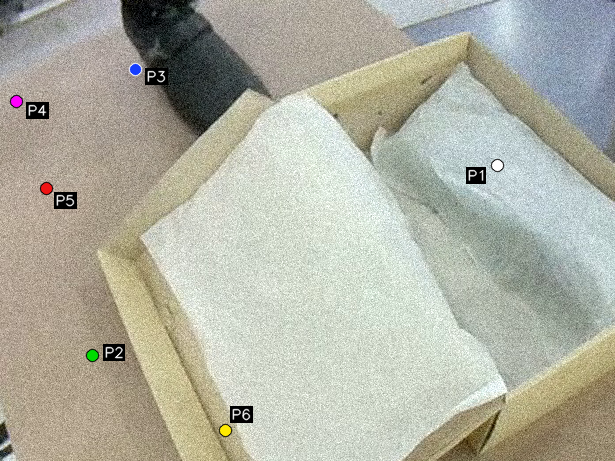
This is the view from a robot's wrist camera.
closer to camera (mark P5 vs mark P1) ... Mark P1.
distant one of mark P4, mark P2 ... Mark P4.
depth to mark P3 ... 852 mm.
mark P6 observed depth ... 516 mm.
